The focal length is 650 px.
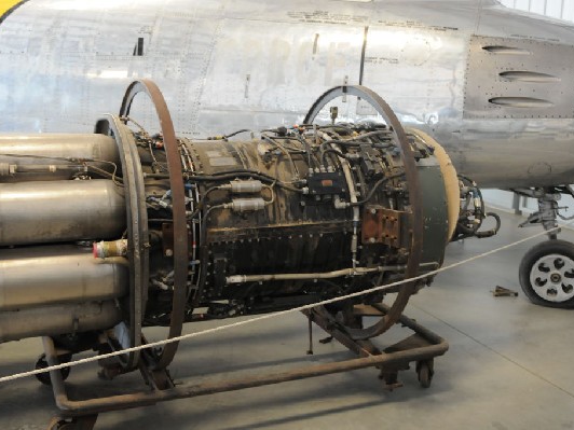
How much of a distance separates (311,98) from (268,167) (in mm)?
2398

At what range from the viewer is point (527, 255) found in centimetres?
607

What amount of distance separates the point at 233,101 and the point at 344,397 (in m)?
3.02

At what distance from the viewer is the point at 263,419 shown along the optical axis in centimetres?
381

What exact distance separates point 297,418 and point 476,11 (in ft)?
14.2

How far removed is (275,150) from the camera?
12.5 feet

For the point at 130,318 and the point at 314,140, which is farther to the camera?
the point at 314,140

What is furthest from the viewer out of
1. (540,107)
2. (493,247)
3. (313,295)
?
(493,247)

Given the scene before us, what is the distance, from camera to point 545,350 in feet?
16.4

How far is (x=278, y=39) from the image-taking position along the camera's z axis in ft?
19.9

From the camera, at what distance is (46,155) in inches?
133

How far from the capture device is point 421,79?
590 centimetres

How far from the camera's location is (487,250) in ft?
27.9

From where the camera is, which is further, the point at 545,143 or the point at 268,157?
the point at 545,143

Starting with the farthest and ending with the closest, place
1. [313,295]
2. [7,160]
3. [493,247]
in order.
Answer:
1. [493,247]
2. [313,295]
3. [7,160]

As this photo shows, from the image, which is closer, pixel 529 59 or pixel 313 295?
pixel 313 295

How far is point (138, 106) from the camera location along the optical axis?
6072 millimetres

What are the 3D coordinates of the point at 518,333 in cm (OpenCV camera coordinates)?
(190, 97, 534)

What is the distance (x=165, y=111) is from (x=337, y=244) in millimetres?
1220

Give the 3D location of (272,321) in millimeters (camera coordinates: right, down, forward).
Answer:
(-121, 889, 5405)

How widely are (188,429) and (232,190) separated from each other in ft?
4.55

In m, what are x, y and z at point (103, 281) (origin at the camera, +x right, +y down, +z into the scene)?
(-0.90, 0.33, 3.18)

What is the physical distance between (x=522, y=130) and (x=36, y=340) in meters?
4.43
